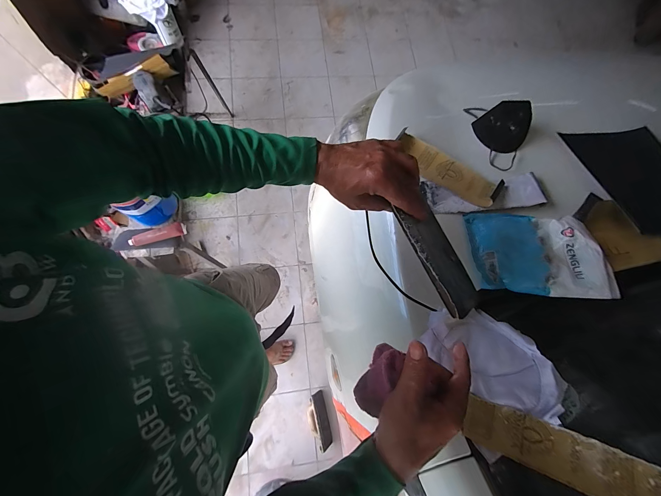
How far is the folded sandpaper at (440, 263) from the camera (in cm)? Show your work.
Opposite edges: (396, 207), (459, 319)
True span ≈ 17.6 cm
Apparent span = √((459 − 396)² + (319 − 207)²) = 129 px
Focal length ≈ 280 px
Distance from the camera = focal length × true span / apparent span = 280 × 17.6 / 129 = 38.2 cm
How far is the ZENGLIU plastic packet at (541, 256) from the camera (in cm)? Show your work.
Opposite edges: (463, 216), (619, 297)
True span ≈ 31.2 cm
Apparent span = √((619 − 463)² + (297 − 216)²) = 176 px
Distance from the camera = focal length × true span / apparent span = 280 × 31.2 / 176 = 49.6 cm
